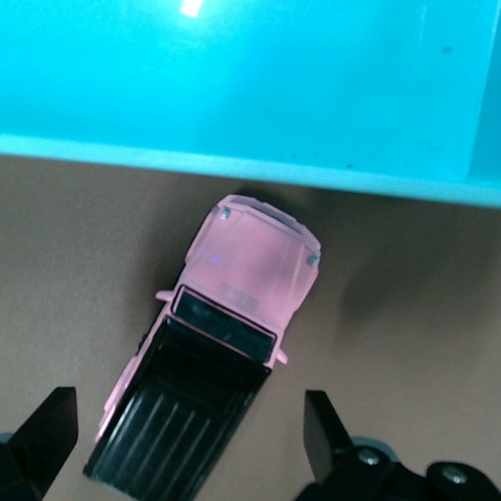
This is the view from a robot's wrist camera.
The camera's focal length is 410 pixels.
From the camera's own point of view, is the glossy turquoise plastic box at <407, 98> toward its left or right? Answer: right
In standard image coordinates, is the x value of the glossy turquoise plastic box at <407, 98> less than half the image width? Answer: no
